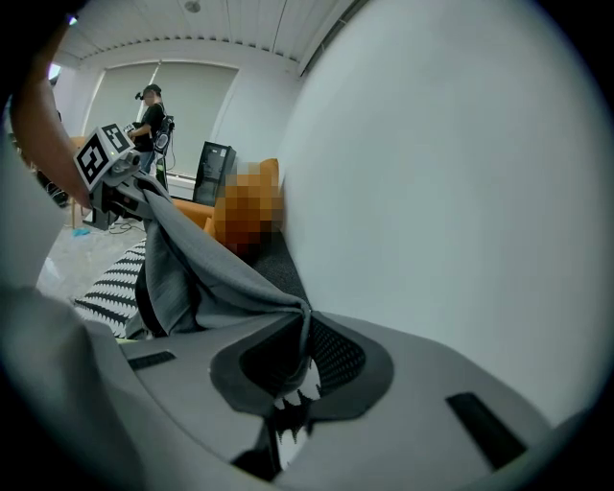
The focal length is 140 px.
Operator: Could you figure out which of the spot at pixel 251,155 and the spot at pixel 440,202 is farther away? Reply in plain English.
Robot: That's the spot at pixel 251,155.
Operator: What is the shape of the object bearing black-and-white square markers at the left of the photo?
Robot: The object bearing the markers is shaped like a cube.
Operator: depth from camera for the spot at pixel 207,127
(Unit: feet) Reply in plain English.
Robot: 5.2 feet, roughly.
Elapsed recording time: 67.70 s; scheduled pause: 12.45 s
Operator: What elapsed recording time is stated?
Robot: 67.70 s
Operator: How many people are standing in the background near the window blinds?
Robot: One person
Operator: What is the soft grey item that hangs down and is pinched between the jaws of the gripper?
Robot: It is a piece of grey cloth.
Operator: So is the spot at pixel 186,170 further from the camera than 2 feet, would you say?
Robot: Yep
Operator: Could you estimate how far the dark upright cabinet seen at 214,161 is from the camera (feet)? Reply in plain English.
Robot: Maybe 5.0 feet.
